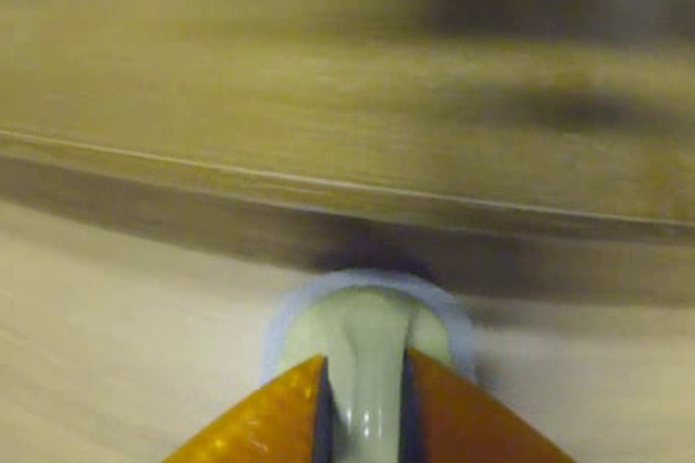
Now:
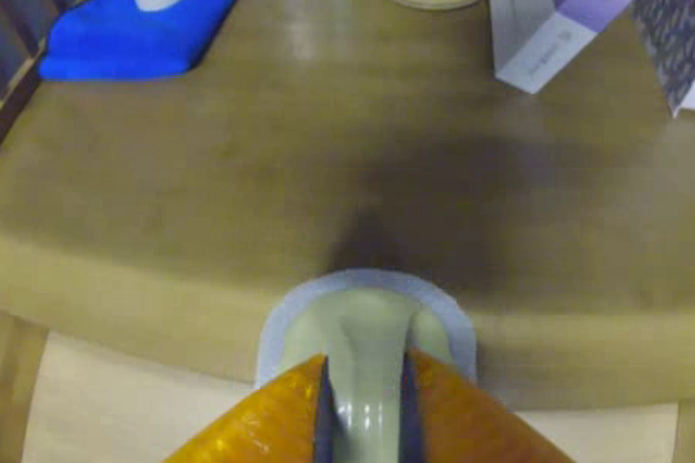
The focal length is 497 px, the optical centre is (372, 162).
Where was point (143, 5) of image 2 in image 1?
out of view
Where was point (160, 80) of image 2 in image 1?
out of view
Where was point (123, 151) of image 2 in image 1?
out of view
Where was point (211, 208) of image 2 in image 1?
out of view
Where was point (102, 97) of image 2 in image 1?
out of view
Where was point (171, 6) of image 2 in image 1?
out of view
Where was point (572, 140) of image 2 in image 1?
out of view
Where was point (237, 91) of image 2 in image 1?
out of view
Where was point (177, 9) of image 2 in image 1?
out of view
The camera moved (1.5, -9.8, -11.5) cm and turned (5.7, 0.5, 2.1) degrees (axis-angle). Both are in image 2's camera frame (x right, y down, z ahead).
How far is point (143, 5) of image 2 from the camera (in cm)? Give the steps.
In image 1: out of view, so can't triangulate
Estimated depth ≈ 33.8 cm
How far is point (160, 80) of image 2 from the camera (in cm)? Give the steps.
In image 1: out of view, so can't triangulate
Estimated depth ≈ 31.3 cm
